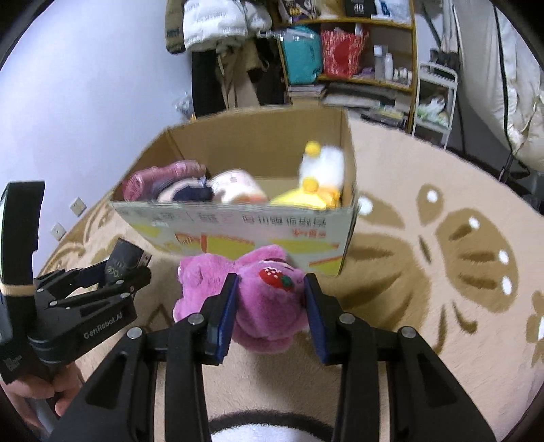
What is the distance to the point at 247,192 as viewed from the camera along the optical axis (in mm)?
231

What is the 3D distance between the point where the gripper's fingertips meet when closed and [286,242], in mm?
44

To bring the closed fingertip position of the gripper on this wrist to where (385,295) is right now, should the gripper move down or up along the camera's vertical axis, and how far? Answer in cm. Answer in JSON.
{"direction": "down", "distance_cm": 3.5}

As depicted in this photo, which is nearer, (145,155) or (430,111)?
(145,155)

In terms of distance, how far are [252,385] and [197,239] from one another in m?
0.151

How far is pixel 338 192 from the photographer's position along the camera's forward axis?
0.208 meters

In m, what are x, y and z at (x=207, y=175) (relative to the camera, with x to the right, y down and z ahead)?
(-0.102, -0.080, 0.318)

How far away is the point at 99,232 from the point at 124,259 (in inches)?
10.37

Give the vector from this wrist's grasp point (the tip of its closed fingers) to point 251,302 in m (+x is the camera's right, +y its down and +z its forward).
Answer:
(-0.012, 0.003, -0.026)

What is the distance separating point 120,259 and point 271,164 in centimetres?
22.1

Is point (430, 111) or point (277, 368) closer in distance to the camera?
point (277, 368)

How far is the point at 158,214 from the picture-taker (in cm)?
16.7

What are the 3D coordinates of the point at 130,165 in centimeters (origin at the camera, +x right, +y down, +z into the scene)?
(-85.3, -36.7, 102.2)

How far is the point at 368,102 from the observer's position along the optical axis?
2.808 ft

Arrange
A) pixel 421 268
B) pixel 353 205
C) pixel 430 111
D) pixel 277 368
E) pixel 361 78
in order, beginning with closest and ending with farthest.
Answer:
pixel 353 205 → pixel 277 368 → pixel 421 268 → pixel 430 111 → pixel 361 78

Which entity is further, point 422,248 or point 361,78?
point 361,78

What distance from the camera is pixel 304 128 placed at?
8.80 inches

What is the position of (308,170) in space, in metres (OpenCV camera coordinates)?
(0.040, -0.059, 0.217)

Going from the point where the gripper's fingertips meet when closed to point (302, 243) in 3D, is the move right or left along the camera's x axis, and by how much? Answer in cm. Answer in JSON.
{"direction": "right", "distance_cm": 2.2}

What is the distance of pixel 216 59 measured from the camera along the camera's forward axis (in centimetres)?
82.5

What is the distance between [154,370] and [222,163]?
0.284 metres

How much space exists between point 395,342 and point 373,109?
111.5 centimetres

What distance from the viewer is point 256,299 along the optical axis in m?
0.103

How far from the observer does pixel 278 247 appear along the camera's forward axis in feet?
0.519

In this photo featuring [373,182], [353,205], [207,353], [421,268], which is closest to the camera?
[207,353]

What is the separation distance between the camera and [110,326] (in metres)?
0.095
